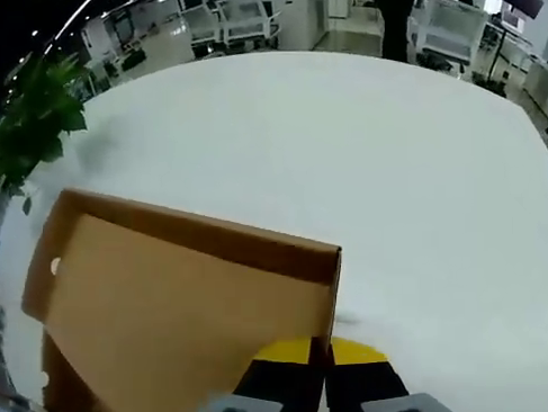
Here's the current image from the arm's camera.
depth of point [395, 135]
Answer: In this image, the depth of point [395, 135] is roughly 31.8 centimeters.
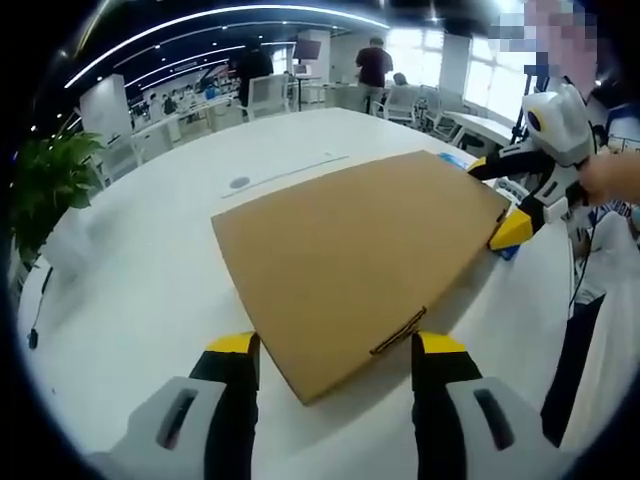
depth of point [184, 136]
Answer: In this image, the depth of point [184, 136] is roughly 323.2 centimeters.
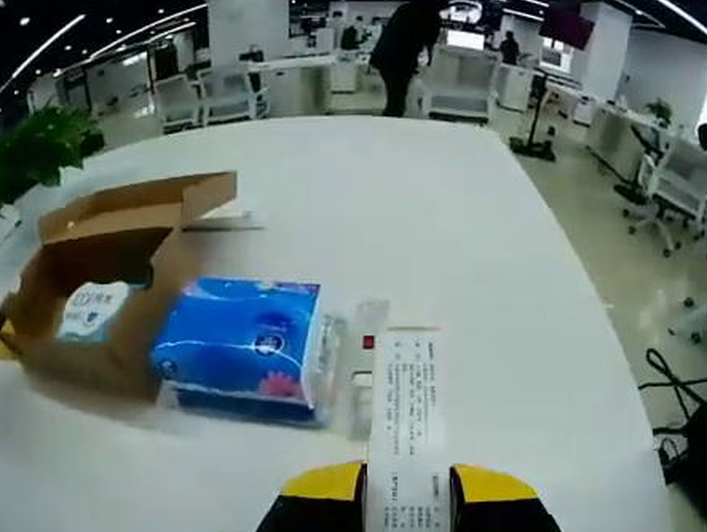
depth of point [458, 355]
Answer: In this image, the depth of point [458, 355] is roughly 29.5 centimeters.
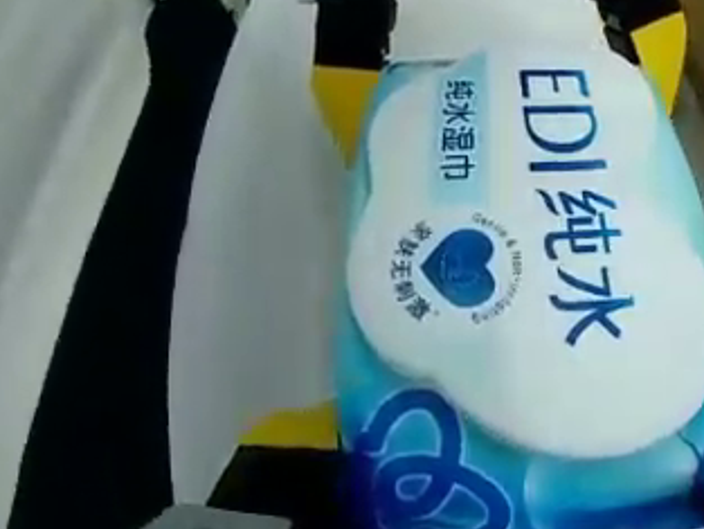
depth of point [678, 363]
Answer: In this image, the depth of point [678, 363] is roughly 6.8 centimeters.
